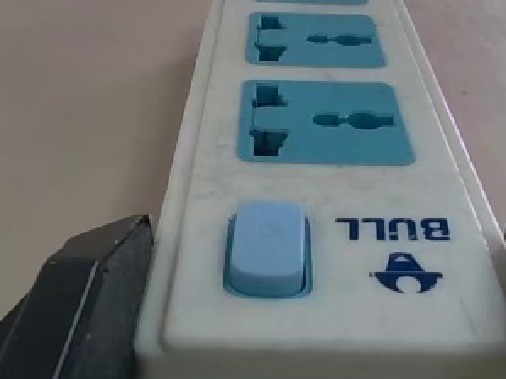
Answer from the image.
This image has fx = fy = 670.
breadth of the blue switch (m)	0.01
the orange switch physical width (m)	orange switch not found
